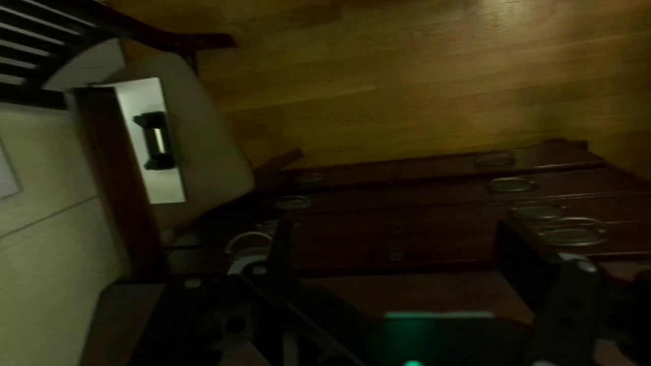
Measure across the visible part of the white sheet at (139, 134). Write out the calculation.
True span ≈ 30.0 cm
Edges: (128, 81), (155, 203)
Apparent span = √((155 - 128)² + (203 - 81)²) = 125 px
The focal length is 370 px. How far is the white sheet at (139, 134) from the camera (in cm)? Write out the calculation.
Distance from the camera = focal length · true span / apparent span = 370 · 30.0 / 125 = 88.8 cm
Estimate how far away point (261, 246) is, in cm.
70.1
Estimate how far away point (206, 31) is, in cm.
127.4
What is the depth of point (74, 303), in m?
1.058
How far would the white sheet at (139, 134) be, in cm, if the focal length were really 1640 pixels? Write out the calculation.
Distance from the camera = focal length · true span / apparent span = 1640 · 30.0 / 125 = 393.6 cm
